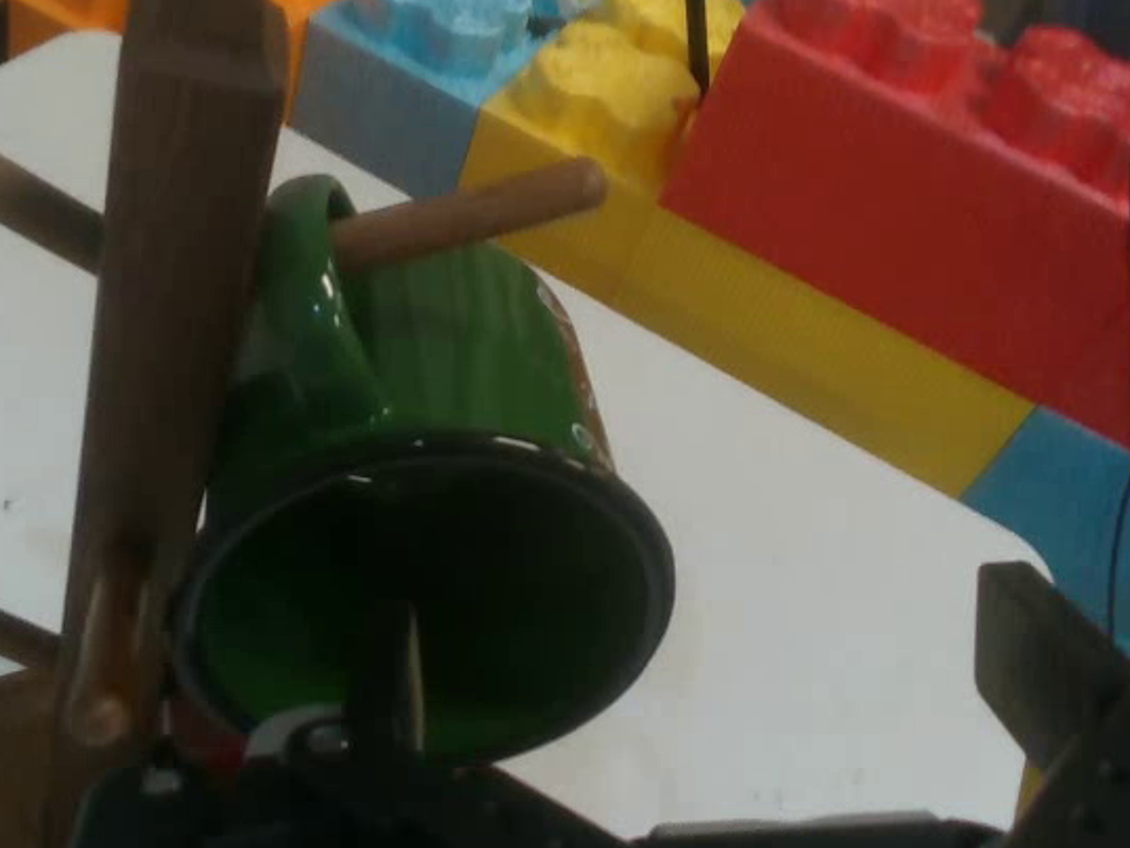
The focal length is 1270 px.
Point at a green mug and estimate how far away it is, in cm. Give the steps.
Position in the image: (413, 445)
Edges: (222, 440), (664, 537)
Size in pixels = sqrt((664 - 222)**2 + (537 - 440)**2) = 453 px
True size ~ 7.9 cm
Distance = focal length * true size / size in pixels = 1270 * 7.9 / 453 = 22.1 cm
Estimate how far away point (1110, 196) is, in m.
0.81
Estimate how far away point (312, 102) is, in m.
1.03
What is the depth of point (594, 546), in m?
0.25
